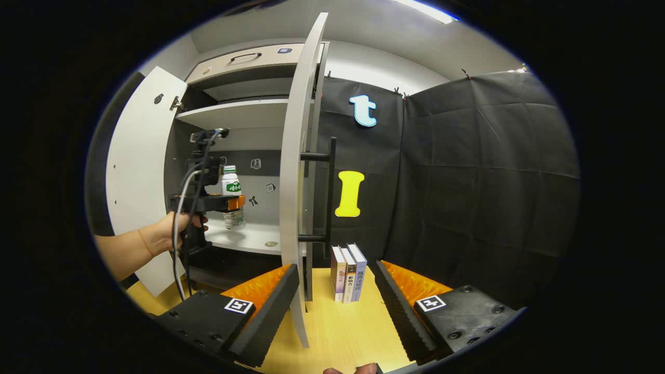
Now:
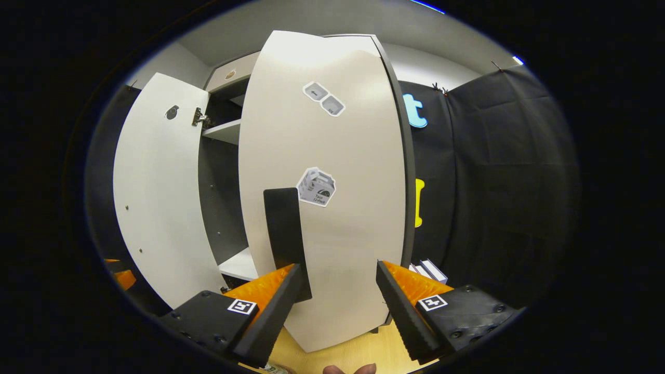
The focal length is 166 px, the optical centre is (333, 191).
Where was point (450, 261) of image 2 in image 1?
[391, 254]
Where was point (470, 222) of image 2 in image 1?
[409, 217]
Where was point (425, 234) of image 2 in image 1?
[365, 225]
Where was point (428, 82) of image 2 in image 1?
[390, 86]
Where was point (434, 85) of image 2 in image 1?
[395, 89]
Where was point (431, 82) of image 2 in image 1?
[394, 86]
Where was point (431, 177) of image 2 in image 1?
[374, 173]
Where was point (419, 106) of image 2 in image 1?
[372, 107]
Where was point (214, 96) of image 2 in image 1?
[191, 87]
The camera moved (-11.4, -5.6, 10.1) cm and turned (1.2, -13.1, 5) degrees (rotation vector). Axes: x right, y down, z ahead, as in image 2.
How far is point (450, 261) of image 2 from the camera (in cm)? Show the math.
In image 1: (391, 254)
Lens distortion: too large to triangulate
Depth ≈ 84.2 cm
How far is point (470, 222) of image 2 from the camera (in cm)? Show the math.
In image 1: (409, 217)
Lens distortion: too large to triangulate
Depth ≈ 74.1 cm
